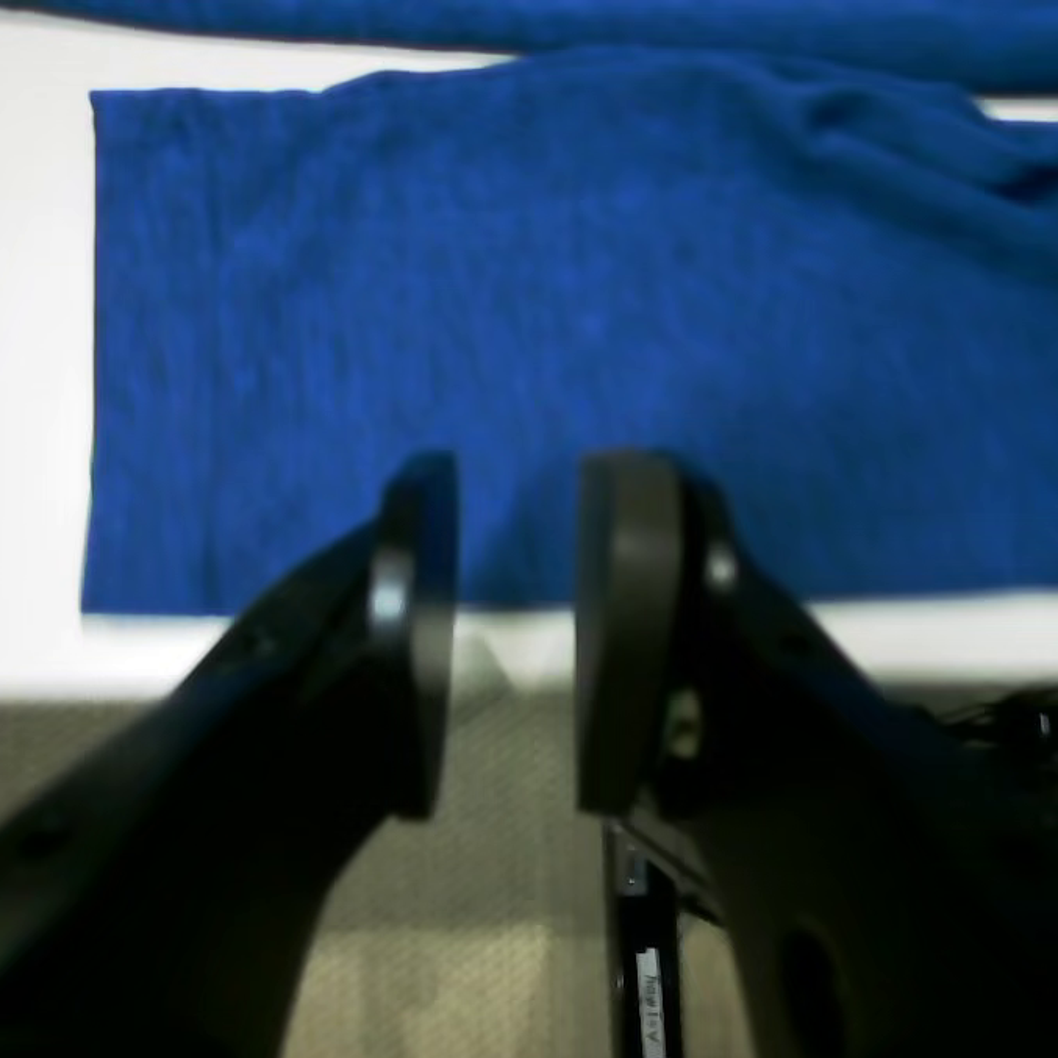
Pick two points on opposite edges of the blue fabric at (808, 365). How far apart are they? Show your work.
Real size ≈ 11.3 cm
Edge pixels: (801, 61), (814, 594)
Apparent size = √((814 − 801)² + (594 − 61)²) = 533 px
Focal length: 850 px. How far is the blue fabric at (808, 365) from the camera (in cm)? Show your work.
Depth = focal length × real size / apparent size = 850 × 11.3 / 533 = 18.0 cm
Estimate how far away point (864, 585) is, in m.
0.164
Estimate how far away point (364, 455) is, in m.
0.161
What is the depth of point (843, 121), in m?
0.176
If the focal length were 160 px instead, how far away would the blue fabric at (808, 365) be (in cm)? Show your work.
Depth = focal length × real size / apparent size = 160 × 11.3 / 533 = 3.4 cm
